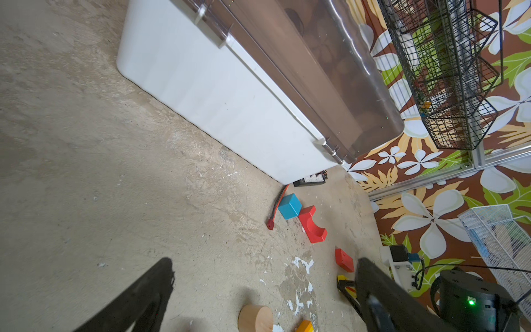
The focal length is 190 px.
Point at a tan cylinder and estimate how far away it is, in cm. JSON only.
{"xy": [255, 318], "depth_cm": 20.1}
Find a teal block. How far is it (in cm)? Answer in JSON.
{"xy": [290, 206], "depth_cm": 33.1}
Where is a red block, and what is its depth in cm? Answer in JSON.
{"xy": [343, 259], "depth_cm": 42.7}
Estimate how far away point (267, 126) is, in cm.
25.1
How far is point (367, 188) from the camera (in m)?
0.90
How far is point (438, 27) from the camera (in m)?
0.39
